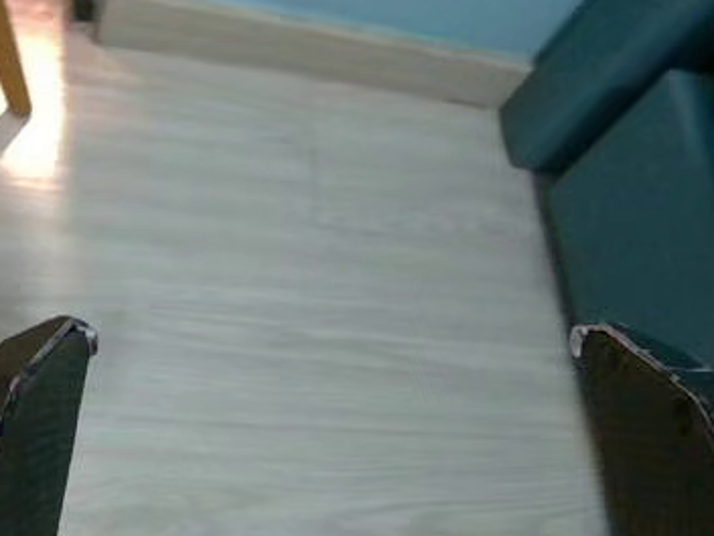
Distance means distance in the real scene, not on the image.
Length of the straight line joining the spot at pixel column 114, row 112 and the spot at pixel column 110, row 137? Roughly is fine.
about 0.03 meters

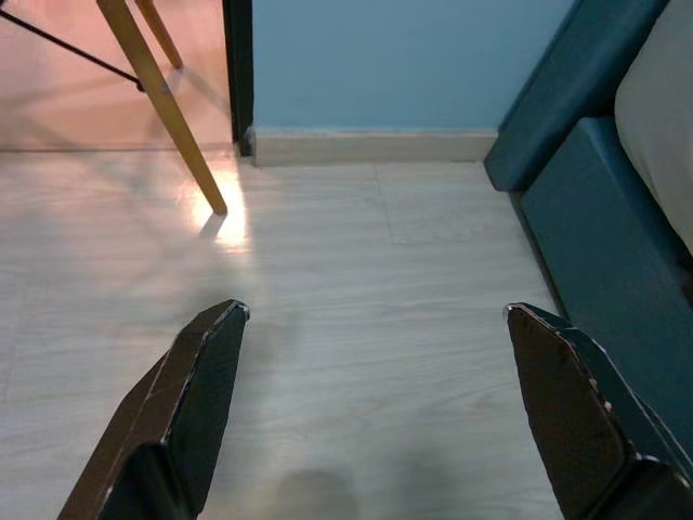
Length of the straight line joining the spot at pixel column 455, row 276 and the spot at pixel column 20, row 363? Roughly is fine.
about 0.65 meters

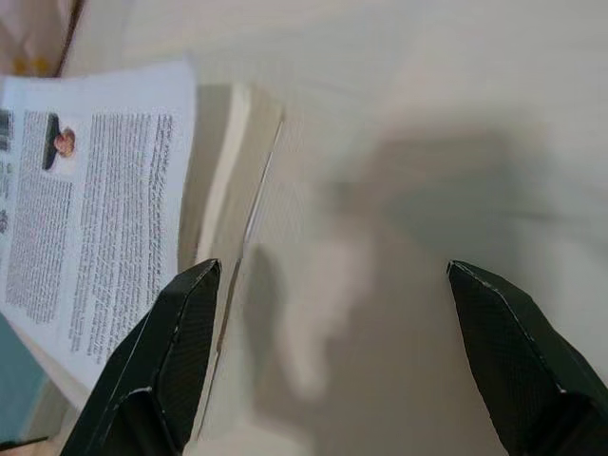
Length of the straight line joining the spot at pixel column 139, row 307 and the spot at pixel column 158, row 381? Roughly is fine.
about 0.08 meters

